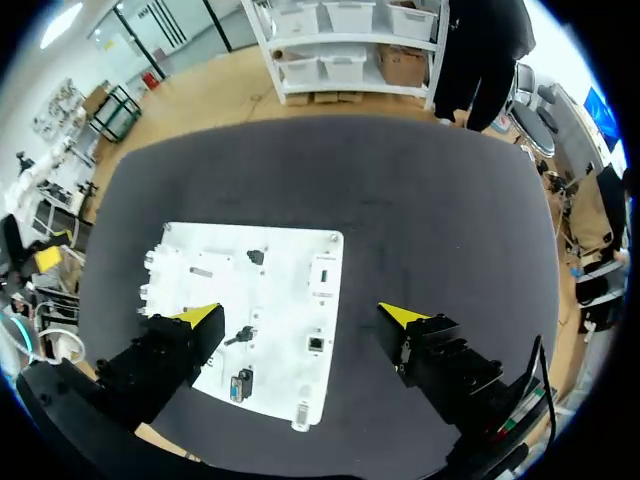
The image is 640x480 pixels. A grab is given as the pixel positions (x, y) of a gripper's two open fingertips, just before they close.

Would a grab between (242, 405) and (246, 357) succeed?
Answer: Yes

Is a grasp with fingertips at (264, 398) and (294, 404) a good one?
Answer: No

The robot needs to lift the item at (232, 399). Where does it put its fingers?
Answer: [[224, 378], [269, 389]]

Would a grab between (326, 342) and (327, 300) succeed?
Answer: No

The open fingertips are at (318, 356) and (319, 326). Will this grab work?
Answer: Yes

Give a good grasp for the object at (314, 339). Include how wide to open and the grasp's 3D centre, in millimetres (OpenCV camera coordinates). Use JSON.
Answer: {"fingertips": [[301, 341], [335, 342]], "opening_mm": 39, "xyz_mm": [11, 123, 218]}

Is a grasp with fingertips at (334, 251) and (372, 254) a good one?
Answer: No

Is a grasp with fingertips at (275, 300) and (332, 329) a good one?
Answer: No

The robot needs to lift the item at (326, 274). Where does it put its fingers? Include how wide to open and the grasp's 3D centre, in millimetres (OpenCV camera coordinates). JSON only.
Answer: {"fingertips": [[302, 277], [349, 278]], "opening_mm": 55, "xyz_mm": [20, 51, 240]}

